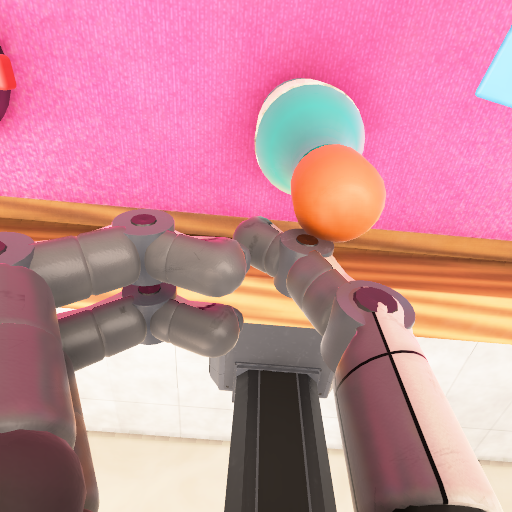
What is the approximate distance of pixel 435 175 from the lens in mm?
272

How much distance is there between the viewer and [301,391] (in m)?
1.036

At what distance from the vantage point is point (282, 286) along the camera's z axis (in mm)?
112

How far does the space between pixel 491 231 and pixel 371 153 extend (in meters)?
0.138

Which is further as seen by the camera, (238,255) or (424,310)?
(424,310)

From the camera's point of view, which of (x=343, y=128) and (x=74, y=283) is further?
(x=343, y=128)

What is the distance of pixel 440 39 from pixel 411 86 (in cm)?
3.1

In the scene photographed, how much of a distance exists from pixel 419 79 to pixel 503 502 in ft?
7.431

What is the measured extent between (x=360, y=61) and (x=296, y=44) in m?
0.047

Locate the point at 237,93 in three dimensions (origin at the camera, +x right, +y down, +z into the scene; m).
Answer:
(-0.014, -0.121, 0.245)

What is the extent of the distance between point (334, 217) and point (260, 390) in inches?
40.24

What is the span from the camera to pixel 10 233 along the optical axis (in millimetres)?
75

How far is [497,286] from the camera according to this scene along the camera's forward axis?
28.0cm

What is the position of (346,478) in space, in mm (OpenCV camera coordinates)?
(465, 1142, 1684)

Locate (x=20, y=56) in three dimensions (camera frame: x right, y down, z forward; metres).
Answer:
(-0.170, -0.144, 0.237)

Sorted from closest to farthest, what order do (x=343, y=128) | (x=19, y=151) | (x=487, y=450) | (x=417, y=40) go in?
(x=343, y=128)
(x=417, y=40)
(x=19, y=151)
(x=487, y=450)

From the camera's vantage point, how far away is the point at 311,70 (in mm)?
236

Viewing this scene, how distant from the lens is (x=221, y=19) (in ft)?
0.729

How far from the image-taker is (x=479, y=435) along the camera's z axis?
1.711 m

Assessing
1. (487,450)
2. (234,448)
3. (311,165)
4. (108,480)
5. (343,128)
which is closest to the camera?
(311,165)

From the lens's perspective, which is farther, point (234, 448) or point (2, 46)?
point (234, 448)

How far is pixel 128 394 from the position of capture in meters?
1.617

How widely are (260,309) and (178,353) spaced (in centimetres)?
129.3
